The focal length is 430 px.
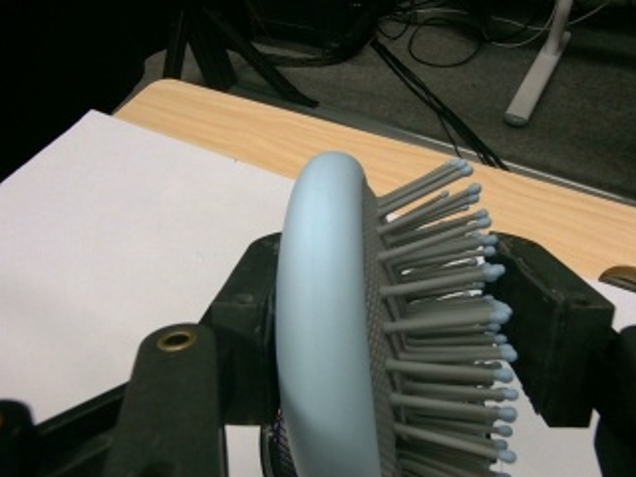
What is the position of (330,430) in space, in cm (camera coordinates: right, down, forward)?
(0.2, 2.9, 6.4)

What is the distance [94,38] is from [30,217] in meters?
1.062

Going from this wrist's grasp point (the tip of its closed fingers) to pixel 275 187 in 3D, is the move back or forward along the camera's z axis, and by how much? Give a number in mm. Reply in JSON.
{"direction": "forward", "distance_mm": 274}

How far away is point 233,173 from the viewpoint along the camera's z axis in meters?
0.402

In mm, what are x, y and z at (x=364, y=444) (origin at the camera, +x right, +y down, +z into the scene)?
(7, 31, 65)

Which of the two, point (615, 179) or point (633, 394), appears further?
point (615, 179)

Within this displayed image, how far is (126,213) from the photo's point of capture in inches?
15.48

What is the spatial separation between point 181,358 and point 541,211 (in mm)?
356

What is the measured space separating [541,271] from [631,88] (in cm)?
160.6

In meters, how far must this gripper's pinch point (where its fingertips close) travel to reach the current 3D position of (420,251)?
0.021

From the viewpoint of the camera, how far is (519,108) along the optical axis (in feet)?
4.102

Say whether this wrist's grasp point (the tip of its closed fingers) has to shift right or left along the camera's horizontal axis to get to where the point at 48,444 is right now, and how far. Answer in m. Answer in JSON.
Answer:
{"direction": "left", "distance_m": 0.055}

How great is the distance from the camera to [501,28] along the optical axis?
5.075 feet

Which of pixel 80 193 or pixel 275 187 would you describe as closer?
pixel 275 187

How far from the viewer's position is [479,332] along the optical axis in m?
0.081

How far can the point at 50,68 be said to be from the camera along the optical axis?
1.166m

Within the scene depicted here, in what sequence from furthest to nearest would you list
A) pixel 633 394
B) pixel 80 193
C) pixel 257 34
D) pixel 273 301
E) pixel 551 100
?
pixel 257 34, pixel 551 100, pixel 80 193, pixel 273 301, pixel 633 394

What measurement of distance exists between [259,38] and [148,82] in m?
0.440

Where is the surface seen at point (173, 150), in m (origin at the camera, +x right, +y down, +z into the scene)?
(-0.140, -0.086, 0.434)

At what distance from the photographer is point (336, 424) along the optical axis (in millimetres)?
64

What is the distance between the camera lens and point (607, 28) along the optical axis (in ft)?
4.789

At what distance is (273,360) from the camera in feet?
0.246

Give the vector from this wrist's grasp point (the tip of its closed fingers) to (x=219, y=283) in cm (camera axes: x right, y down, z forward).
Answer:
(-9.2, 2.8, 22.5)

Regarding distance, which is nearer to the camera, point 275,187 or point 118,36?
point 275,187

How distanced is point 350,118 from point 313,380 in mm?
1394

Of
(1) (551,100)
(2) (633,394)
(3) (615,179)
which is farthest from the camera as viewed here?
(1) (551,100)

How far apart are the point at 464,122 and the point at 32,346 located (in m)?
1.260
